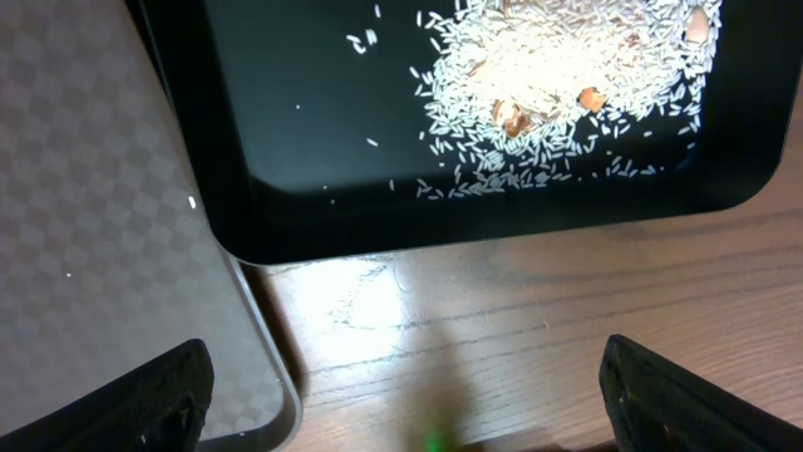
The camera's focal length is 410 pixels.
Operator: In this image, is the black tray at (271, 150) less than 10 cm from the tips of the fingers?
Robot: nope
